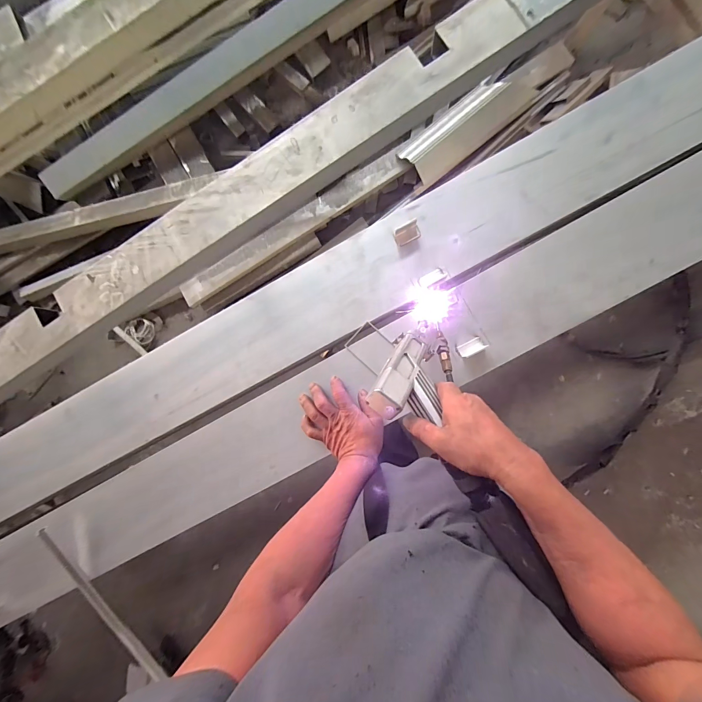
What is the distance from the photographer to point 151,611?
4.526ft

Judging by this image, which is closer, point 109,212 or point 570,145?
point 570,145

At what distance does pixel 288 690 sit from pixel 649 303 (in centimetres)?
151.5

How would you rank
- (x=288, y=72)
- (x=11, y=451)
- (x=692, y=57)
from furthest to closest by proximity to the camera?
(x=288, y=72) > (x=11, y=451) > (x=692, y=57)

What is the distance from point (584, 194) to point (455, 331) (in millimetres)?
311

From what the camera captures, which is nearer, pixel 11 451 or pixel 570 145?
pixel 570 145

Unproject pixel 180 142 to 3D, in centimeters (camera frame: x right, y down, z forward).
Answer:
(-70.5, -86.2, 132.4)

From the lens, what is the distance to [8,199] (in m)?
1.391

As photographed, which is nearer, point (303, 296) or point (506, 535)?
point (506, 535)

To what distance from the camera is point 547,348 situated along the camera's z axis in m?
1.209

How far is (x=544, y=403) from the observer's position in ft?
4.015

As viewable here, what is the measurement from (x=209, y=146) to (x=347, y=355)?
52.69 inches

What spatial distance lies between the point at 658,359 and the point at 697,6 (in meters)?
1.060

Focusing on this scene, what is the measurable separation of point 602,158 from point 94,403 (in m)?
0.992

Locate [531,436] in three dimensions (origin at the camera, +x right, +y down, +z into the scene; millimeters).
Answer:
(687, 328, 1221)

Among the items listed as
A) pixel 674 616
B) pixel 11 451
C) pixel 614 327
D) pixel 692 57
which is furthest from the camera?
pixel 614 327

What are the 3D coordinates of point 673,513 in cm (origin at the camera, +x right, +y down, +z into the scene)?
(114.6, 57.8, 113.8)

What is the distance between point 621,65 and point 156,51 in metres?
1.632

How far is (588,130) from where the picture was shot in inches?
20.55

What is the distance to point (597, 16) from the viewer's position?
3.946 feet

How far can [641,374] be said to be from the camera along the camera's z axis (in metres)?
1.167

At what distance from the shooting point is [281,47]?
1.262 m

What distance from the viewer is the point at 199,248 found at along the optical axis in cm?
69.9
